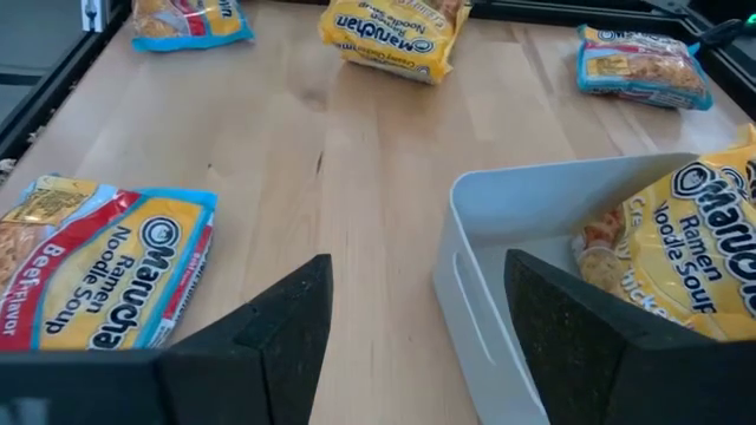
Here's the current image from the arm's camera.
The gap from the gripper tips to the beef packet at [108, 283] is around 193 millimeters.
